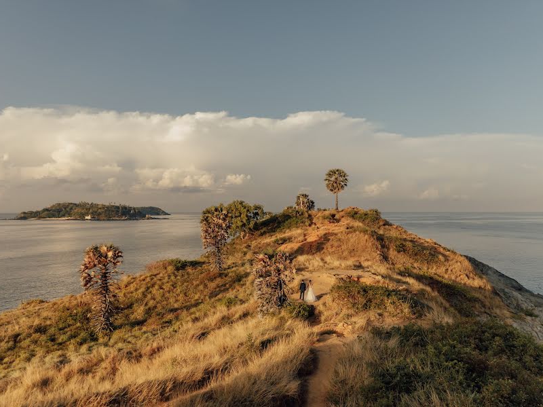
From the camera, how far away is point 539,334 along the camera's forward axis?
18.1 m

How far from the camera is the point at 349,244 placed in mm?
42753

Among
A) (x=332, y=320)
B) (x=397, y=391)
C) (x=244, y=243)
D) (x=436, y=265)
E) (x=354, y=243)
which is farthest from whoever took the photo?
(x=244, y=243)

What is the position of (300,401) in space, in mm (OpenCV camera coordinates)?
(704, 4812, 6805)

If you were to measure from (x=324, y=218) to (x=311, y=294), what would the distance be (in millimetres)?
53503

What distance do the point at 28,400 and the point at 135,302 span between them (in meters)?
24.0

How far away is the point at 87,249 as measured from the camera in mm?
23059

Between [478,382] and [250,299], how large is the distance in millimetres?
18729

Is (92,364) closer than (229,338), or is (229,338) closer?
(229,338)

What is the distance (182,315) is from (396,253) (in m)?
29.9

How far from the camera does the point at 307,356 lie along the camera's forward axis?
28.9ft

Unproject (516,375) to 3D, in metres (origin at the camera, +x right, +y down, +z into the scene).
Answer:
(5.80, 4.10, 6.54)

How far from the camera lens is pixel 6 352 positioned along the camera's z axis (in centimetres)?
2014

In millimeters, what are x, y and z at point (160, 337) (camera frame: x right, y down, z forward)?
(-6590, 8037, 16938)

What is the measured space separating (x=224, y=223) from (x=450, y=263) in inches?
1186

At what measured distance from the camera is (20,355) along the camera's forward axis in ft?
62.9

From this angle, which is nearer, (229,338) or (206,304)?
(229,338)

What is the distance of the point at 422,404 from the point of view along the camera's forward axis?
5.68 meters

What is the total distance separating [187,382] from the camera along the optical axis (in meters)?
7.13

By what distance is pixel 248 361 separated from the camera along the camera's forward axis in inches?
325

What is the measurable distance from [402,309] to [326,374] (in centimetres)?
801

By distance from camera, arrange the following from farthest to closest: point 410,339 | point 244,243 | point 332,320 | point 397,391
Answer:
point 244,243
point 332,320
point 410,339
point 397,391

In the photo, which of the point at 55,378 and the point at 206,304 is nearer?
the point at 55,378
